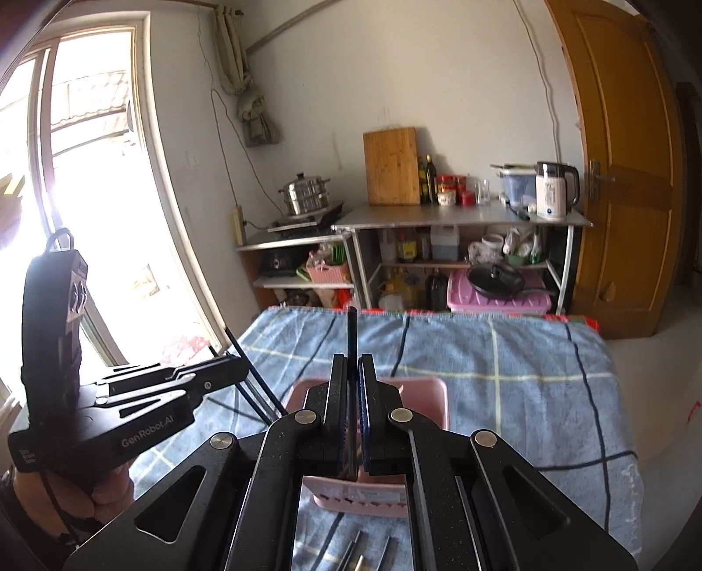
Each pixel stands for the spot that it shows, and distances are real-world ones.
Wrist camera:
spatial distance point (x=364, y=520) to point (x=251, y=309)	158.4 centimeters
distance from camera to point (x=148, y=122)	88.5 centimeters
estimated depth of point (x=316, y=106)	136.6 centimeters
